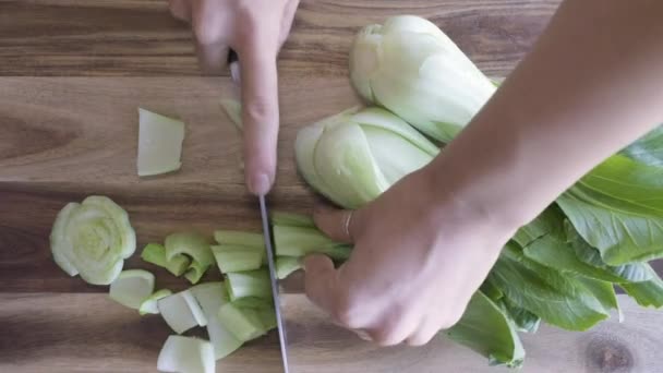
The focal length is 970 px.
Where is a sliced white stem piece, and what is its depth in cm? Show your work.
Location: (158, 143)
Edge pixels: (157, 113), (159, 173)
Span in the image = sqrt((159 - 157)**2 + (173 - 113)**2) = 60 px
Actual span ~ 3.5 cm
Distance from the camera = focal length * actual span / span in the image = 970 * 3.5 / 60 = 56.6 cm
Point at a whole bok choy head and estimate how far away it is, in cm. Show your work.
Location: (418, 75)
Edge pixels: (356, 36), (478, 111)
Span in the image = sqrt((478 - 356)**2 + (111 - 36)**2) = 143 px
Actual span ~ 8.0 cm
Distance from the camera = focal length * actual span / span in the image = 970 * 8.0 / 143 = 54.3 cm
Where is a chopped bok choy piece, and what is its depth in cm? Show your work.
Location: (93, 239)
Edge pixels: (89, 196), (96, 284)
Span in the image = sqrt((96 - 89)**2 + (284 - 196)**2) = 88 px
Actual span ~ 5.1 cm
Distance from the camera = focal length * actual span / span in the image = 970 * 5.1 / 88 = 56.2 cm
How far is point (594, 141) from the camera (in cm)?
38.4
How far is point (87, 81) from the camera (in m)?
0.573
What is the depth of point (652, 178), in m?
0.483
